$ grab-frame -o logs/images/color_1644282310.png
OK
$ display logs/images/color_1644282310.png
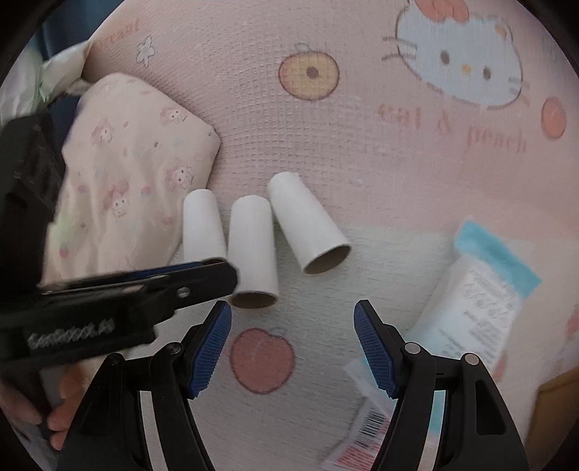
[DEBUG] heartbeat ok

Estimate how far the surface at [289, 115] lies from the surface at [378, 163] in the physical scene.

11.9 cm.

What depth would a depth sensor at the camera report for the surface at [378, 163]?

23.0 cm.

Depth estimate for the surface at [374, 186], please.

22.8 cm.

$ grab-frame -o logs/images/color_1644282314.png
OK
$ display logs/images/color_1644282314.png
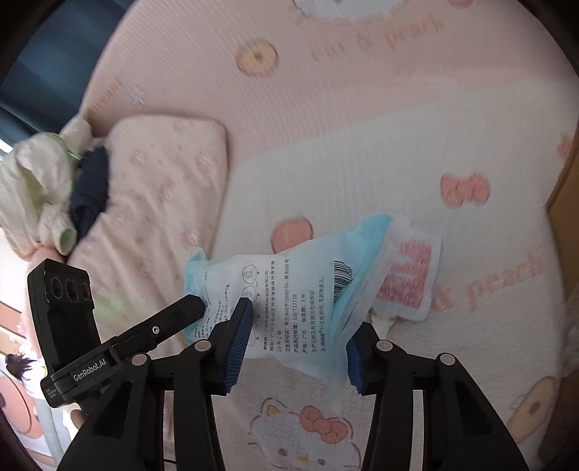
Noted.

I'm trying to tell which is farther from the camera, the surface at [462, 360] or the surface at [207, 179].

The surface at [207, 179].

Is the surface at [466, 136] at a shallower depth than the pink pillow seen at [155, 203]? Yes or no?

Yes.

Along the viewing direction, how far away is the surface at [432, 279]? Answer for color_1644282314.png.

14.9 cm.

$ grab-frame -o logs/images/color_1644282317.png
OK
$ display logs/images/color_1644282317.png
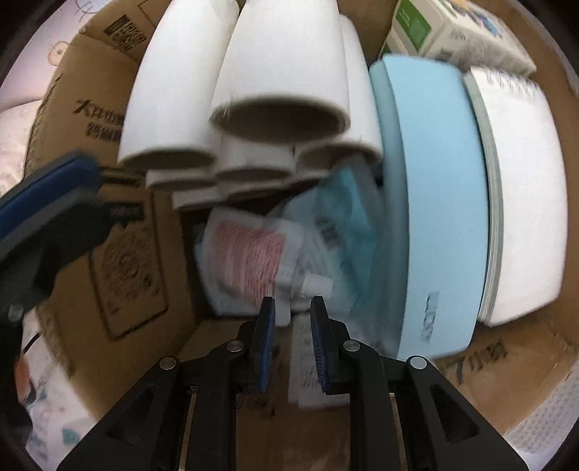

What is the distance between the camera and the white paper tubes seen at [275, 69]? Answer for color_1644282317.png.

5.8 cm.

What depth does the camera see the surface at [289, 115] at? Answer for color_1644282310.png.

23.7 cm.

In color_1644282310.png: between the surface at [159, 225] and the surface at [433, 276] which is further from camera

The surface at [159, 225].

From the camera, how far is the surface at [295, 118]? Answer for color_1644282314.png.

31.9 cm.

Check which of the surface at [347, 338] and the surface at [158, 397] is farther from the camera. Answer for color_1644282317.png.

The surface at [347, 338].

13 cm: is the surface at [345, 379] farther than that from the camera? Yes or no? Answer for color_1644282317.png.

No.

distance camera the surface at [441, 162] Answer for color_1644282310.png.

21.2 cm.

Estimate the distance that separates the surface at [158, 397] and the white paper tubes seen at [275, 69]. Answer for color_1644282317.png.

11.5 cm.

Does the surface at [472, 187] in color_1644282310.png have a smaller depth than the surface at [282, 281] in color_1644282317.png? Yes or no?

No.

